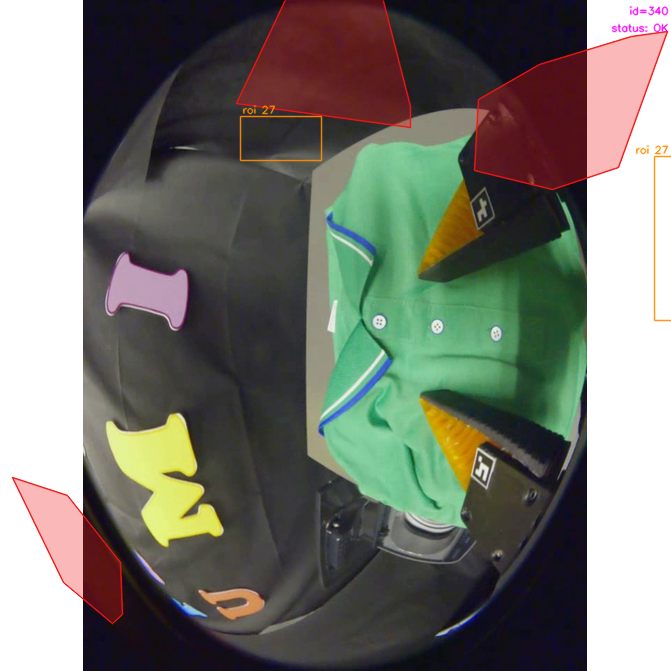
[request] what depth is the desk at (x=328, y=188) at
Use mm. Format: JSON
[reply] {"result_mm": 260}
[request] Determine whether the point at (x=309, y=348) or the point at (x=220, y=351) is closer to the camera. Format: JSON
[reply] {"result": "point at (x=309, y=348)"}
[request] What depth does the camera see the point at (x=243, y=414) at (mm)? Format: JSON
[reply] {"result_mm": 519}
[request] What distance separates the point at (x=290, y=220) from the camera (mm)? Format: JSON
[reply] {"result_mm": 595}
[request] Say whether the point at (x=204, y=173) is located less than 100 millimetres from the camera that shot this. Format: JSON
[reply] {"result": false}
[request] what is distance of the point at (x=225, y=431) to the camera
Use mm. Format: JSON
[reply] {"result_mm": 463}
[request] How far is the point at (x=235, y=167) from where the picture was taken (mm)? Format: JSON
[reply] {"result_mm": 389}
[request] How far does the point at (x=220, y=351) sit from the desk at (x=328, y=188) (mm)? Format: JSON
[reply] {"result_mm": 454}
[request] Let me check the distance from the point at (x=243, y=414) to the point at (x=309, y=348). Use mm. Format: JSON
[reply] {"result_mm": 372}
